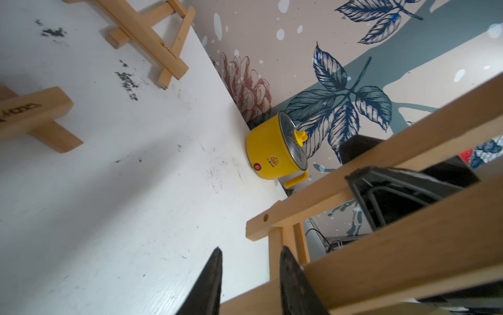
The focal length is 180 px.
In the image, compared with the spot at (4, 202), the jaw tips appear lower.
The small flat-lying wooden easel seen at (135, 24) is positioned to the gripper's left.
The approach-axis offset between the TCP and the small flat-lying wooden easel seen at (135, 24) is 282 millimeters.
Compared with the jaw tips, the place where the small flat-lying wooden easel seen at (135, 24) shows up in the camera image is higher.
